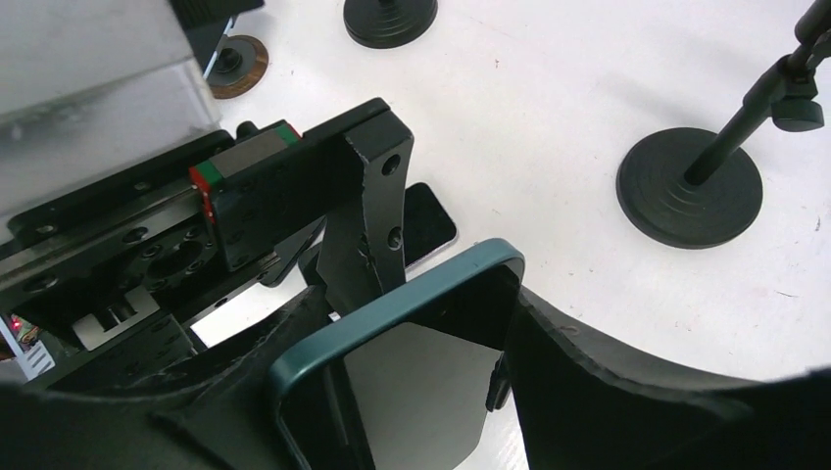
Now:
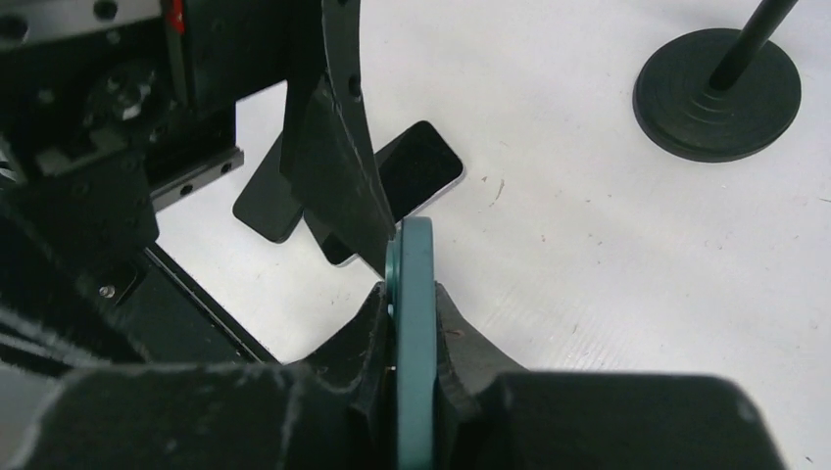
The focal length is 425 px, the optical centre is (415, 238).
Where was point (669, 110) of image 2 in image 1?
[649, 197]
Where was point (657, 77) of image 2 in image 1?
[638, 166]
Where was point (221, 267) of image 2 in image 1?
hidden
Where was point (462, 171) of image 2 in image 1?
[455, 235]
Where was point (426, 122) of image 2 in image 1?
[424, 184]
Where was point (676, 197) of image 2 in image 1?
[651, 278]
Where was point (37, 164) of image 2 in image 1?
moved
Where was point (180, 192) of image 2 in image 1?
moved
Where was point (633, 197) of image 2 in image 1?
[612, 274]
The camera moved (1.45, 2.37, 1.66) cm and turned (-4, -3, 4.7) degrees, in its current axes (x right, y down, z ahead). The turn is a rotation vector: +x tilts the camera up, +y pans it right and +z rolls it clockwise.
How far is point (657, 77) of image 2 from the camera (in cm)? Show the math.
Match in image 1: (638, 166)
Lens distortion: small
Without the rotation = (638, 166) rotated by (4, 3, -4.7) degrees = (663, 113)
Disparity in y = 113 - 77 = 36 px
Pixels from centre = 113 - 238 = -125 px
Depth = (focal length * move down - pixels from centre * move ahead) / disparity = (425 * 2.37 - (-125) * 1.66) / 36 = (1007.25 - (-207.5)) / 36 = 1214.75 / 36 = 33.7 cm
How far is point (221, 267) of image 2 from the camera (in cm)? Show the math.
Match in image 1: hidden, so can't triangulate
Estimated depth ≈ 40.8 cm
